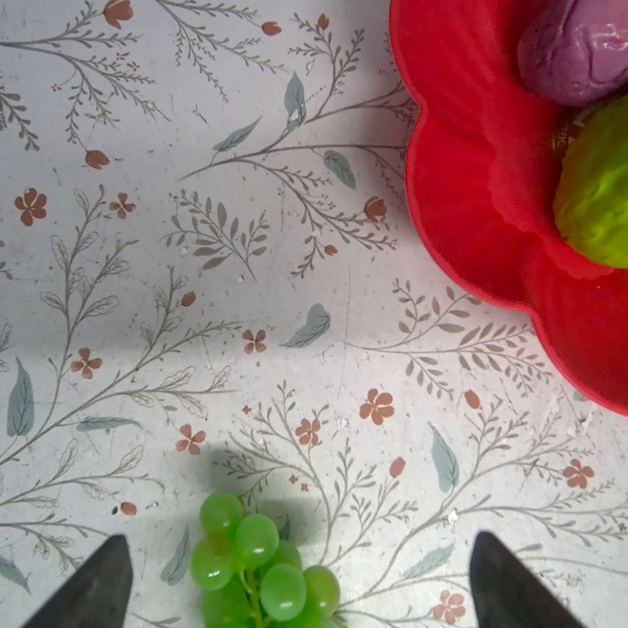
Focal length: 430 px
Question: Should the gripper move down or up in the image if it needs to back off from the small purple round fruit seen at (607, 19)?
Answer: down

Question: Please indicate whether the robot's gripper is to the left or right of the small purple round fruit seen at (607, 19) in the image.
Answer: left

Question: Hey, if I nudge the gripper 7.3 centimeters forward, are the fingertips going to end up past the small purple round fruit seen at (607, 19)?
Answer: no

